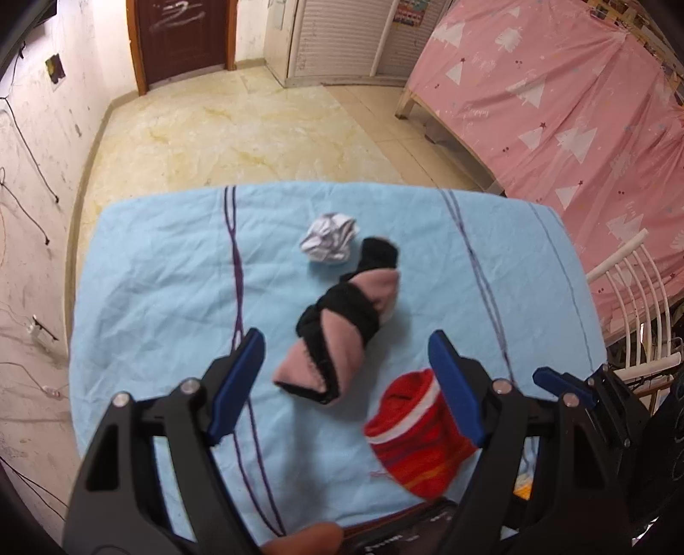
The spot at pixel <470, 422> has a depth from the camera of 68 millimetres.
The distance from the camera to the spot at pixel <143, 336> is 133 millimetres.
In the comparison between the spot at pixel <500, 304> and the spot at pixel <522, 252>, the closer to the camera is the spot at pixel <500, 304>.
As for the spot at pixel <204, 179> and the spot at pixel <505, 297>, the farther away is the spot at pixel <204, 179>.
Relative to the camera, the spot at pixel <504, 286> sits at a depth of 220 millimetres.
